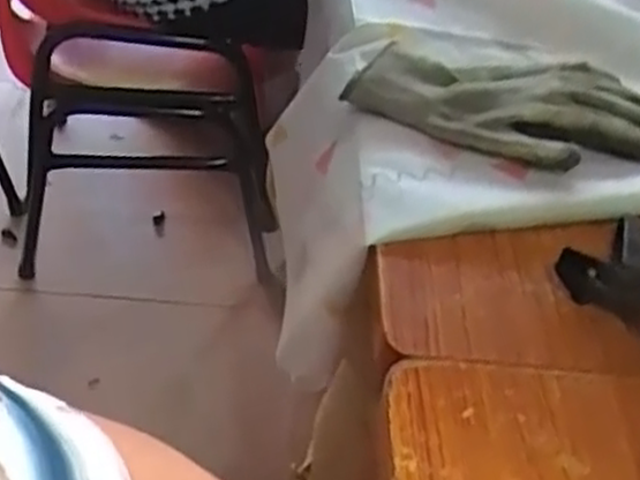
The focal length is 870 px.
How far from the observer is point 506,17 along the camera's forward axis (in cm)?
69.7

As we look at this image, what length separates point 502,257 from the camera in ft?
1.716

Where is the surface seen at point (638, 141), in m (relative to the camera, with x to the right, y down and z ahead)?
(0.213, -0.066, 0.592)

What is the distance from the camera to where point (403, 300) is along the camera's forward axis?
48.9cm

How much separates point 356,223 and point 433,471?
16.6cm

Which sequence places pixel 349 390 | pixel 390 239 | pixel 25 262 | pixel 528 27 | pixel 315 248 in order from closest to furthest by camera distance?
pixel 390 239
pixel 315 248
pixel 528 27
pixel 349 390
pixel 25 262

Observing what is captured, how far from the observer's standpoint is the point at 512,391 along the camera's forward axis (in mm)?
457

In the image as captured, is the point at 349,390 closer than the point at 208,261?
Yes

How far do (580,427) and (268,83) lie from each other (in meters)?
0.687

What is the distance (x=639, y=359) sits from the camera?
0.482m

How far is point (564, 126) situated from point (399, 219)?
0.138 meters

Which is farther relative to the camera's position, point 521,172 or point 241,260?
point 241,260

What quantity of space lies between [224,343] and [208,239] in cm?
17.1

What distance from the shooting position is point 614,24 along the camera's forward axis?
0.672 m

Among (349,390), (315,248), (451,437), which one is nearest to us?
(451,437)

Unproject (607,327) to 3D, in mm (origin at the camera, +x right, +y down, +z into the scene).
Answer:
(160, 48, 496)

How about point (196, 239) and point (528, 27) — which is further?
point (196, 239)

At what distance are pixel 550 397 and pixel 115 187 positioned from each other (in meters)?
0.932

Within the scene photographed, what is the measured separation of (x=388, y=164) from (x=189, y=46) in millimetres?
499

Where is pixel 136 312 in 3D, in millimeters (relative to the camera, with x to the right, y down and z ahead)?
(-259, 102, 1220)

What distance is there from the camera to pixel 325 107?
25.36 inches

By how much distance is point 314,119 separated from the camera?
2.145 feet

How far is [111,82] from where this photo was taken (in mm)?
1041
